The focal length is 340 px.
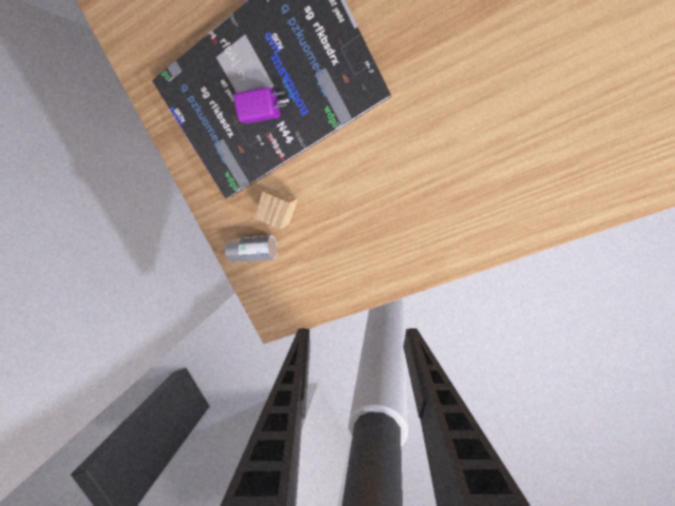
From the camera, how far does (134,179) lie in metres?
0.852

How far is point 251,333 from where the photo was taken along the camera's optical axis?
61.76 inches

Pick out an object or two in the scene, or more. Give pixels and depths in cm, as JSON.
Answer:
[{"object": "battery", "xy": [251, 249], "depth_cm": 44.2}, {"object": "book", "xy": [280, 59], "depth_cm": 38.3}, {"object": "plug", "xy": [258, 104], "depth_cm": 37.3}, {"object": "cube", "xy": [275, 208], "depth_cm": 41.7}]

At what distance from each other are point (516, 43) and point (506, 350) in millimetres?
1300

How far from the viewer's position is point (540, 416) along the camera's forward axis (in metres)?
1.444

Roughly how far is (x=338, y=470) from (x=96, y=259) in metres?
1.303

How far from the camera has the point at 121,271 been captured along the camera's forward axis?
72.4 cm

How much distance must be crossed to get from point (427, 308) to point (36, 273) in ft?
3.986

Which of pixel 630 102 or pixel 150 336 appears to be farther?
pixel 150 336

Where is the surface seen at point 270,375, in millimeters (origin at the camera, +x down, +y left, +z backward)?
(591, 322, -1621)

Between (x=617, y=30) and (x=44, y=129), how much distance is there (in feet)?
3.070

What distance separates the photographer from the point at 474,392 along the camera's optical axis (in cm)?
146.3

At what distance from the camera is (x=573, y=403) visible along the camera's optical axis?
4.593 ft

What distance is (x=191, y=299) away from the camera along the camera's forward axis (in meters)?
0.883

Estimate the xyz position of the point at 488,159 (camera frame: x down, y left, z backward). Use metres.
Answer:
(-0.109, -0.176, -0.393)

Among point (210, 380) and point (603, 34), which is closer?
point (603, 34)

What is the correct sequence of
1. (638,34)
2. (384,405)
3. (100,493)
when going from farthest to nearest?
(100,493) → (384,405) → (638,34)

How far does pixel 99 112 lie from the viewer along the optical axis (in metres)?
0.827
